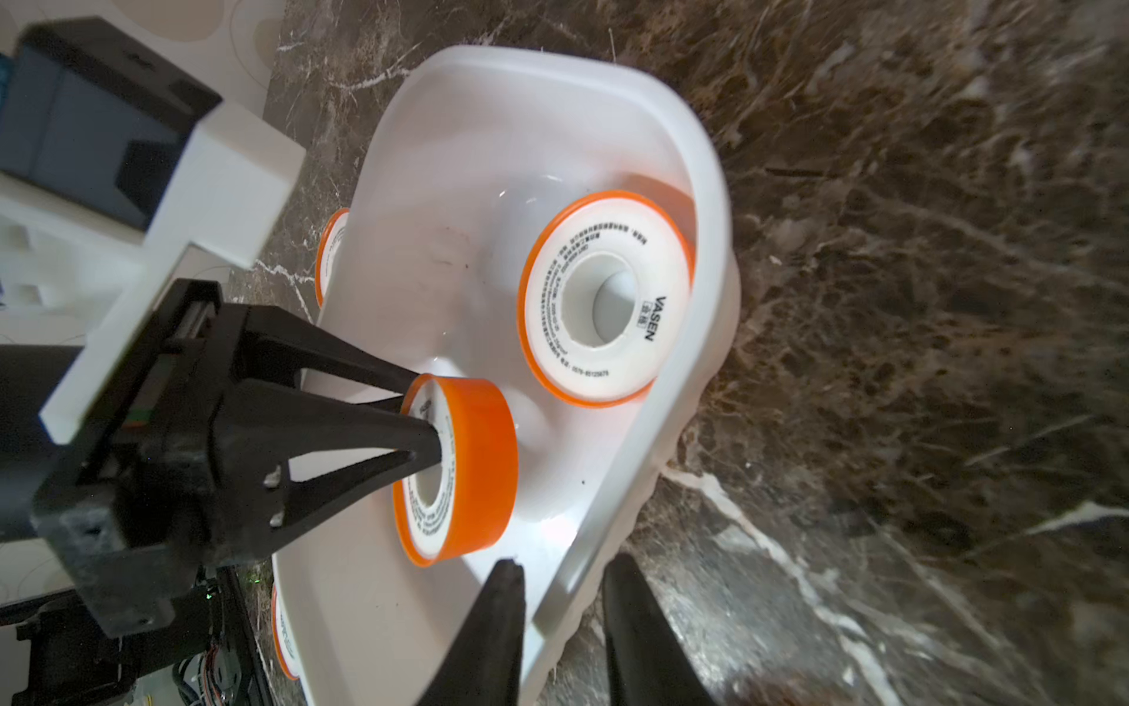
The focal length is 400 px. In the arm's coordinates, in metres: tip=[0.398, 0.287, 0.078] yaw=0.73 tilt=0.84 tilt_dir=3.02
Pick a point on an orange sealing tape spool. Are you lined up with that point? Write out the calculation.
Orange sealing tape spool: pixel (453, 503)
Where the gripper would land if lowered straight down: (565, 576)
Error right in the image ≈ -0.058 m
Error up in the image ≈ 0.005 m
Image right, in the arm's axes = (cos(yaw), sin(yaw)) = (cos(0.73), sin(0.73)) = (0.745, 0.667)
Image up, in the arm's axes = (-sin(yaw), cos(yaw)) = (-0.667, 0.745)
Move = error right × image right + error up × image up = -0.058 × (0.745, 0.667) + 0.005 × (-0.667, 0.745) = (-0.047, -0.035) m
Goal = tip + move = (0.398, 0.287) + (-0.047, -0.035) = (0.351, 0.252) m
Length of the move = √((-0.047)² + (-0.035)²) = 0.059 m
Lined up (within 0.02 m)? 0.059 ≥ 0.02, so no
